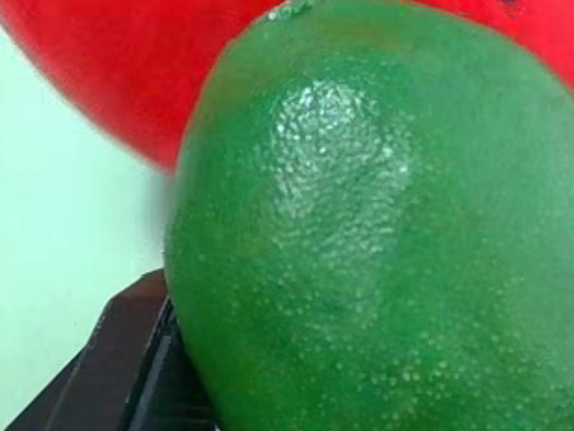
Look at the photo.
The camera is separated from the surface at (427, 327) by 6.3 centimeters.
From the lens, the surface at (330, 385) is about 6.4 centimeters away.
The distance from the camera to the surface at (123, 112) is 11.7 centimeters.
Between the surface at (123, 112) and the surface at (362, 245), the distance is 6.4 centimeters.
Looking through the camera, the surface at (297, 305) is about 6.5 centimeters away.
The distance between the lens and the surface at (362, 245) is 6.5 centimeters.
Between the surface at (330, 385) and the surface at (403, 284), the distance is 1.1 centimeters.
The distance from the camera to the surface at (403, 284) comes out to 6.3 centimeters.
